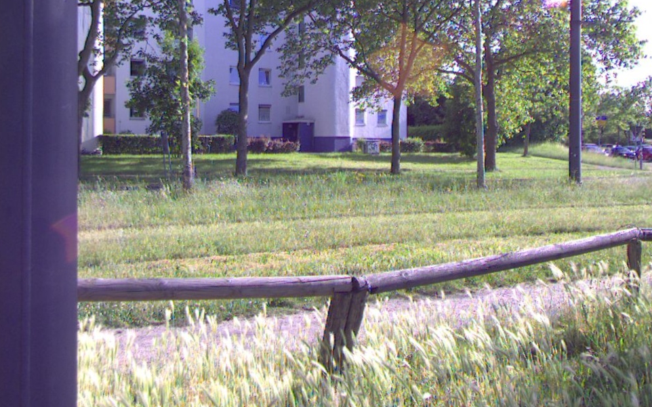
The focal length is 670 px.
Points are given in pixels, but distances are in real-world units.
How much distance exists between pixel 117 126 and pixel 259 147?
10723 mm

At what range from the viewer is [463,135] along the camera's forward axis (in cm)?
4826

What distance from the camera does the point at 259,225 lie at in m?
9.21

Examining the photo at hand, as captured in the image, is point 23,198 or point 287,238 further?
point 23,198

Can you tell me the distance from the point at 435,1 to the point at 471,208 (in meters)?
24.6

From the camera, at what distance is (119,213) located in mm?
11079

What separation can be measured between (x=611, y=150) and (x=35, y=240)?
188ft

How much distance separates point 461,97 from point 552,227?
40.0m

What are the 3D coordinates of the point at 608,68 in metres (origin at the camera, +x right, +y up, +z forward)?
(14.42, 6.70, 34.70)

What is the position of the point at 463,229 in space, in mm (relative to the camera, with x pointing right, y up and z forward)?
(2043, -351, 10214)

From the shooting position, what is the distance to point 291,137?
178 feet

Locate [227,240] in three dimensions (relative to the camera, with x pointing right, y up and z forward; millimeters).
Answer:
(-1267, -453, 8562)

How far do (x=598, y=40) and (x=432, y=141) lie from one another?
2304cm

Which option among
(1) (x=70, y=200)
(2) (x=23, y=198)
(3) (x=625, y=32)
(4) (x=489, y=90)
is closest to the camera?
(2) (x=23, y=198)

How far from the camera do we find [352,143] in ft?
177

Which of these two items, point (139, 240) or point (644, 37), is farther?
point (644, 37)

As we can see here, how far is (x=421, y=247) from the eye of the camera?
8.39 metres

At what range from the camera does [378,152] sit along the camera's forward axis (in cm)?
4497

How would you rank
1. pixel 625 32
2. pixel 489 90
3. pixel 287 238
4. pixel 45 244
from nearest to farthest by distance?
pixel 45 244, pixel 287 238, pixel 625 32, pixel 489 90

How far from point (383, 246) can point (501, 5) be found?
25359 mm

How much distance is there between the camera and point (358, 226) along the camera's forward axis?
9868 millimetres

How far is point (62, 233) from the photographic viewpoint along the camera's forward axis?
27.3 ft

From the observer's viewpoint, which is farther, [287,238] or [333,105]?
[333,105]
